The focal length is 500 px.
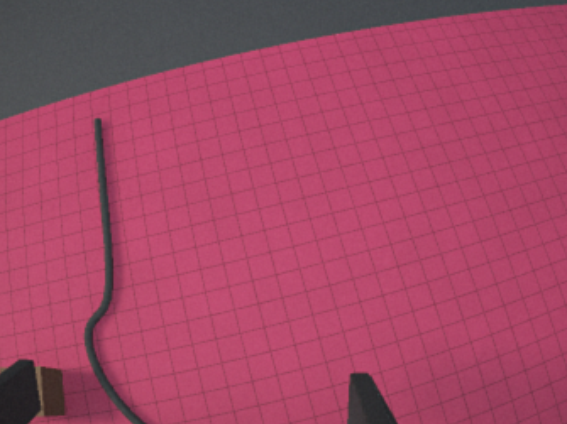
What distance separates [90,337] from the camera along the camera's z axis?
27.8 centimetres

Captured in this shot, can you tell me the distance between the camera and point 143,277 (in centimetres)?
29.5

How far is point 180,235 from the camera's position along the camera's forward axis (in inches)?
12.00

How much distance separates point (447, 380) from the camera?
270mm

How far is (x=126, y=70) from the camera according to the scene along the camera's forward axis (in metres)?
1.197

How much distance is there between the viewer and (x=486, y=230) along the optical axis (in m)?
0.302

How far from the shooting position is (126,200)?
1.030 feet

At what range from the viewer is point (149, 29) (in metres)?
1.245

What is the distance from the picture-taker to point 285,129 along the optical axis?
330 millimetres
